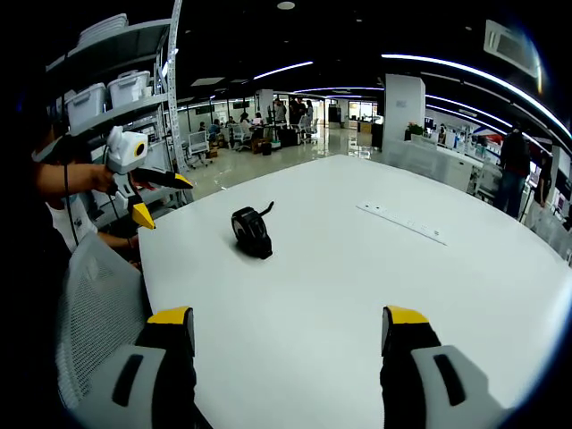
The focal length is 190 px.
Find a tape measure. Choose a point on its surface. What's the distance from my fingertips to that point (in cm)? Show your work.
Where the fingertips would meet: at (294, 307), depth ≈ 12.5 cm
Tape measure: at (252, 231), depth ≈ 35.4 cm
Ahead = object depth - fingertip depth = 35.4 - 12.5 = 22.9 cm
Right of the fingertips ≈ -7.4 cm
Down from the fingertips ≈ -4.2 cm
Distance = √(ahead² + right² + down²) = √(22.9² + (-7.4)² + (-4.2)²) = 24.4 cm
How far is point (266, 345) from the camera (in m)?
0.220
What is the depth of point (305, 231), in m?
0.447
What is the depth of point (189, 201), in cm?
103.7
